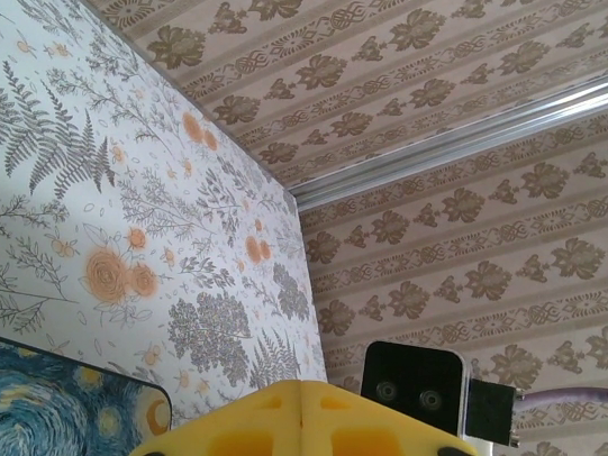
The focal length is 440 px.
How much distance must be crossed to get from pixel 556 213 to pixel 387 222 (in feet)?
0.918

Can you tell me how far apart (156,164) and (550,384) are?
0.631m

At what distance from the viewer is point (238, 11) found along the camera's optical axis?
506mm

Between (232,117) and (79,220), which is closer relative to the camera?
(79,220)

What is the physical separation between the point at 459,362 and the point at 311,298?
0.609m

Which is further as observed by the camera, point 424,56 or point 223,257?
point 424,56

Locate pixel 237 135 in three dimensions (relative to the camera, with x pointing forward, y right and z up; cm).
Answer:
(71.5, -10.8, 15.1)

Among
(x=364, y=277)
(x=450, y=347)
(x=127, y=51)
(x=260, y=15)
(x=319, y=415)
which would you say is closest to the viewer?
(x=319, y=415)

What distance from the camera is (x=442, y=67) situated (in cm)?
65.3

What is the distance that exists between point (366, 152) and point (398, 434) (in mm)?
787

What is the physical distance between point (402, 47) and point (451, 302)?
1.352 feet

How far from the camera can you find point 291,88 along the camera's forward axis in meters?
0.638

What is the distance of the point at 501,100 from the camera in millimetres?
747

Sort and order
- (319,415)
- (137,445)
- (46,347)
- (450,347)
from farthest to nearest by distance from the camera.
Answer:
(450,347), (46,347), (137,445), (319,415)

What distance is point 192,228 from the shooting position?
0.482m

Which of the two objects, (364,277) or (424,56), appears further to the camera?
(364,277)

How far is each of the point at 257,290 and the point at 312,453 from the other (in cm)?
53.2

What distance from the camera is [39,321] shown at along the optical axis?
0.276 metres

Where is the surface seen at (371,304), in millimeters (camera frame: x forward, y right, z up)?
(794, 122, -140)

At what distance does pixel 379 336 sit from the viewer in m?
0.769

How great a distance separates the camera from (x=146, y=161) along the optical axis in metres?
0.441

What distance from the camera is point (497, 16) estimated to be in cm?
57.9

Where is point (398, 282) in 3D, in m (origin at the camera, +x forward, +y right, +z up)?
(0.788, 0.169, -0.098)
